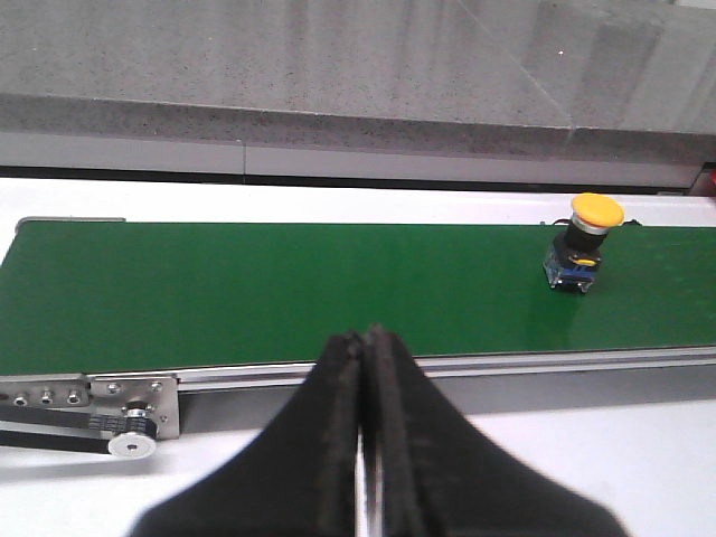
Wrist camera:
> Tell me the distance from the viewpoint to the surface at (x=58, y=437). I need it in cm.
about 33 cm
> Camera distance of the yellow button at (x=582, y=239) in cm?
about 41 cm
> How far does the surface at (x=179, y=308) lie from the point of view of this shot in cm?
about 38 cm
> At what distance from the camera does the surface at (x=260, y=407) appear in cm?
about 41 cm
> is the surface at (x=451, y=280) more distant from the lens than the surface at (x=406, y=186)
no
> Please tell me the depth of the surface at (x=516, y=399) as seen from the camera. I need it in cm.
about 44 cm
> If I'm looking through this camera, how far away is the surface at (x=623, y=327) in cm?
about 42 cm
